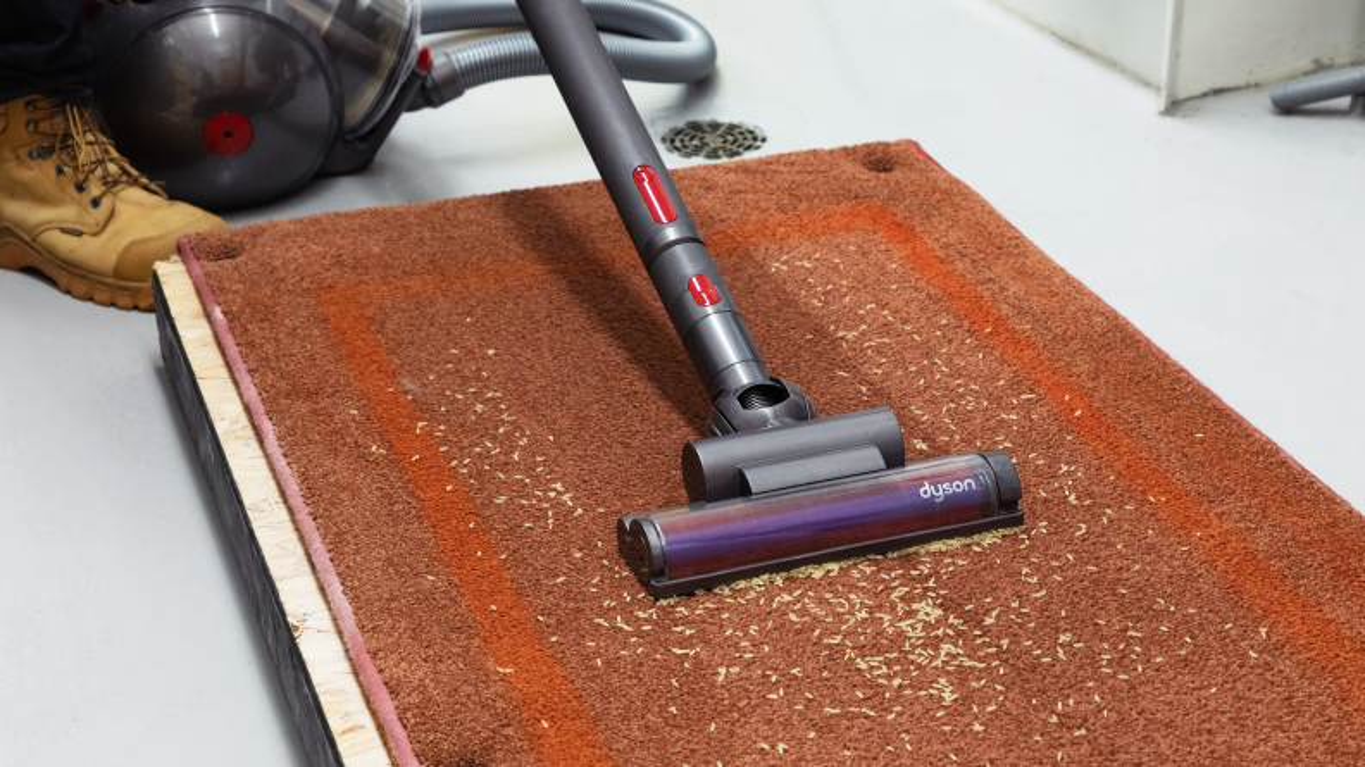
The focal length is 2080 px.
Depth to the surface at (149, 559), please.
1.37m.
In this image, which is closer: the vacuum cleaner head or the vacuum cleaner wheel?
The vacuum cleaner head.
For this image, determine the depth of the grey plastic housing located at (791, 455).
1.27m.
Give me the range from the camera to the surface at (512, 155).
1.93m.
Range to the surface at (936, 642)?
1.23m.
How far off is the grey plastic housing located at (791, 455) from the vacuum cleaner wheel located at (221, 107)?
0.65m.
